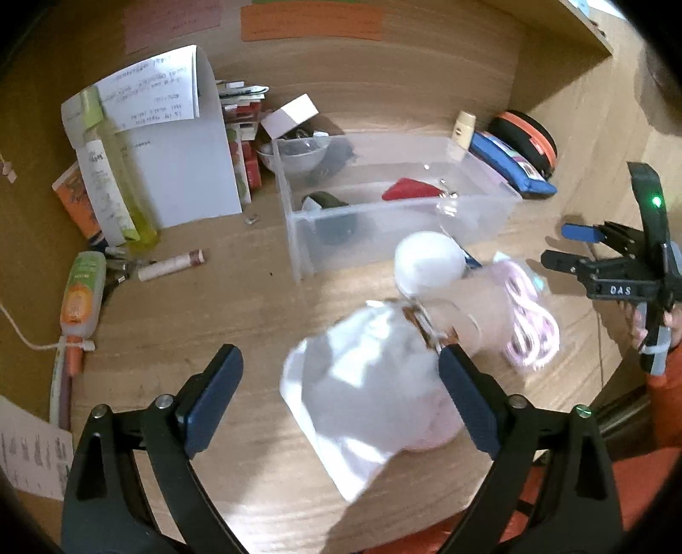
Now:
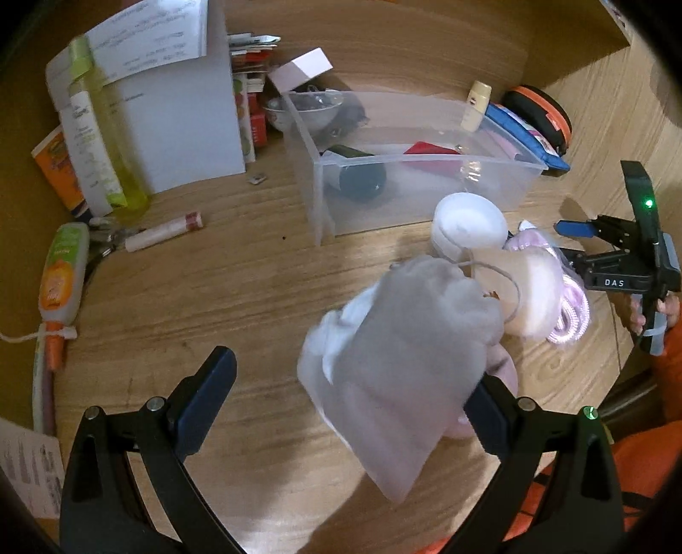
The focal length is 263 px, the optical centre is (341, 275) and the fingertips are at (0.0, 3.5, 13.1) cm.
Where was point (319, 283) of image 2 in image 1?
[298, 313]
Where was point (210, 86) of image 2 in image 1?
[206, 138]
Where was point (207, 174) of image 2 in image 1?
[207, 214]
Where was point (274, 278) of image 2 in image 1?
[261, 309]
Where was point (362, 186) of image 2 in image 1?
[335, 232]
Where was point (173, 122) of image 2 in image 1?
[176, 169]
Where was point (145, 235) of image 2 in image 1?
[155, 267]
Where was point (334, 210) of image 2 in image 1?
[311, 252]
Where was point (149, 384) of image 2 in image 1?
[157, 391]
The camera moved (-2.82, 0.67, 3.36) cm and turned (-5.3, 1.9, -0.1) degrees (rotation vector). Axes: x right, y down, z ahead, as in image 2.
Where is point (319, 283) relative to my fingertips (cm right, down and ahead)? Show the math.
Match in image 1: (298, 313)
Lens distortion: small
With the camera's turn undone = (298, 313) rotated by (5.3, -1.9, 0.1) degrees = (289, 288)
Parallax in x = 289 − 319 = -30 px
Pixels from centre = 289 − 341 = -52 px
Depth = (focal length × move right − pixels from centre × move ahead) / parallax = (263 × (-2.82) − (-52) × 3.36) / (-30) = (-741.66 − (-174.72)) / (-30) = -566.94 / (-30) = 18.9 cm
Right of the camera = (x − centre x) × depth / focal length = (319 − 341) × 18.9 / 263 = -1.6 cm
Down from the camera = (y − centre y) × depth / focal length = (283 − 275) × 18.9 / 263 = 0.6 cm
Offset = (right, down, depth) − fingertips = (-1.6, 0.6, 18.9) − (0.0, 3.5, 13.1) = (-1.6, -2.9, 5.8) cm
Is that point where the fingertips would close? no
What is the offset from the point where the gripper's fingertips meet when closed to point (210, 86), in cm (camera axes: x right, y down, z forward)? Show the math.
Match in image 1: (206, 138)
Lens distortion: too large to triangulate
Depth ≈ 17.1 cm
Right of the camera ≈ -12.0 cm
Down from the camera ≈ -17.3 cm
Offset = (right, down, depth) − fingertips = (-12.0, -17.3, 17.1) − (0.0, 3.5, 13.1) = (-12.0, -20.8, 4.0) cm
Is that point where the fingertips would close? no
